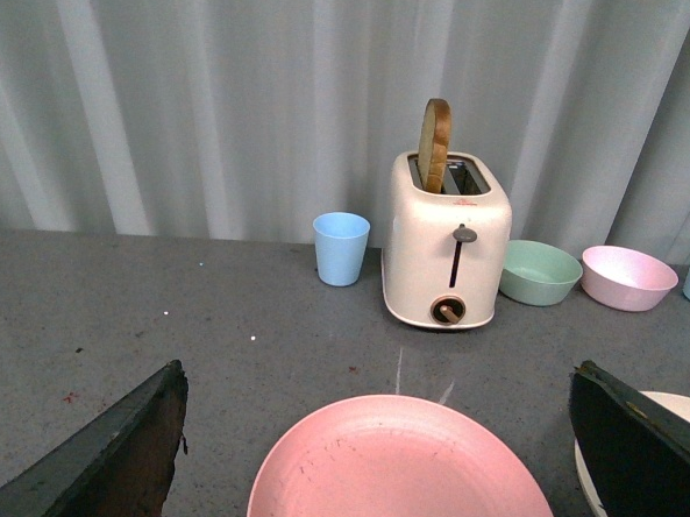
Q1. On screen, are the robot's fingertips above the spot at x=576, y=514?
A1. Yes.

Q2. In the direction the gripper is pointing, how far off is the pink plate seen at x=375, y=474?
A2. Something like 187 millimeters.

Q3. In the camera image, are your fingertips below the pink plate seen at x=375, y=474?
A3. No.

